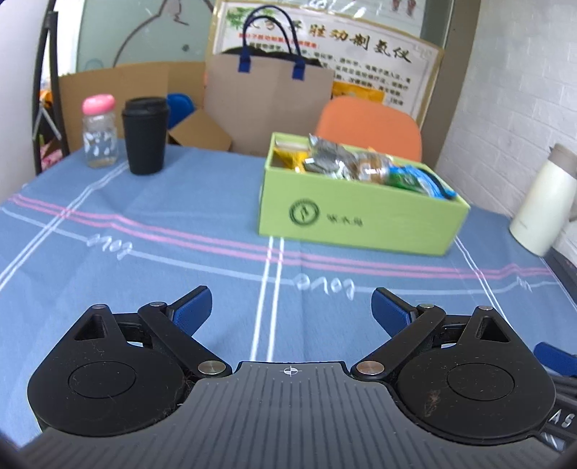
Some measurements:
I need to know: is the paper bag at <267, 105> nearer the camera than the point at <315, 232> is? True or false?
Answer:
false
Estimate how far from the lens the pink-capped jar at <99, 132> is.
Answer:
~38 cm
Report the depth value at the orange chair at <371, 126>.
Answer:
~78 cm
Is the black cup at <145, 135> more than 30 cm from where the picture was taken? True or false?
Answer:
true
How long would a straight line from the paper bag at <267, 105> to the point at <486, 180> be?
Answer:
~83 cm
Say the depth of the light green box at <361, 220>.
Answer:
~33 cm
